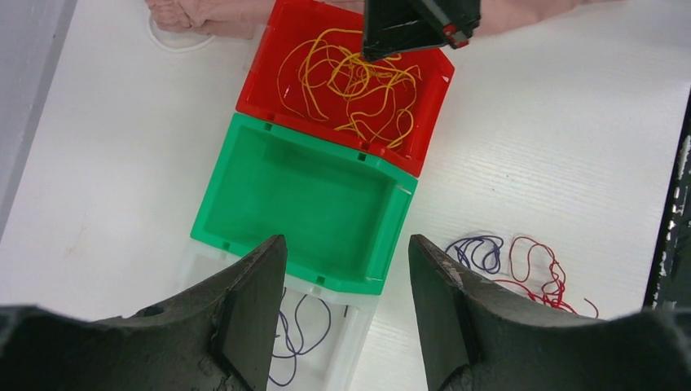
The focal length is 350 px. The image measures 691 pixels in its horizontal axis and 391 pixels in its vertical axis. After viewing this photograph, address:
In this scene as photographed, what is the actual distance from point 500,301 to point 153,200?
1.349ft

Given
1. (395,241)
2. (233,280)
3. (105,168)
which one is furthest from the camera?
(105,168)

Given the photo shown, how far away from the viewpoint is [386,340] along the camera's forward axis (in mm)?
370

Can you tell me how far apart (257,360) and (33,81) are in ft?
1.660

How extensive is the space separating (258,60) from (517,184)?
0.946 ft

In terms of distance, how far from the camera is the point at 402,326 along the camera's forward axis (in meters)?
0.369

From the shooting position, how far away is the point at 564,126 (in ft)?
1.225

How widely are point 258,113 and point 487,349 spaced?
291 millimetres

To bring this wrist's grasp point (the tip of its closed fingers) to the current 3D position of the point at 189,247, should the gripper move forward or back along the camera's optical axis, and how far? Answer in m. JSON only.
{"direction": "forward", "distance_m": 0.164}

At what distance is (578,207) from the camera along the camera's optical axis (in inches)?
14.43

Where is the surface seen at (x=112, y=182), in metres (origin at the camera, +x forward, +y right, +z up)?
(0.403, -0.275, 0.017)

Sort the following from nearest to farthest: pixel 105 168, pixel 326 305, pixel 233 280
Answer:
pixel 233 280
pixel 326 305
pixel 105 168

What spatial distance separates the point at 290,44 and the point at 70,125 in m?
0.285

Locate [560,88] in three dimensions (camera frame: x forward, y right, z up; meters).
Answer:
(0.377, 0.226, 0.117)

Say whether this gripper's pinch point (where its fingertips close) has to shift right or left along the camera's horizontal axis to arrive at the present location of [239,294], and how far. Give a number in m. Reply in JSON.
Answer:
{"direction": "left", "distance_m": 0.026}

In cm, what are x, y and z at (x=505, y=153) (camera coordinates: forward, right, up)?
(37.5, 16.5, 4.6)

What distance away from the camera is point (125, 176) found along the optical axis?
0.402m

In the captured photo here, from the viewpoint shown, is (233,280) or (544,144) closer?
(233,280)

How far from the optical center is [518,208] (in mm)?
370

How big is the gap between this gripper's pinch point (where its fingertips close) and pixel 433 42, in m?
0.161

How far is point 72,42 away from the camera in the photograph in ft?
1.373

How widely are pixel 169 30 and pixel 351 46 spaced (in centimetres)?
21.2

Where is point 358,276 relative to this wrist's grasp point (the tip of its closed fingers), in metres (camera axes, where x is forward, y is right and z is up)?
(0.190, 0.009, -0.058)

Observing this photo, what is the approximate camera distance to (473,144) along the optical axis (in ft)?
1.241

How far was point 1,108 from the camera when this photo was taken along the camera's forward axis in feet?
1.291

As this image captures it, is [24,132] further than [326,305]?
Yes

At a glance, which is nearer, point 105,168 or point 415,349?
point 415,349
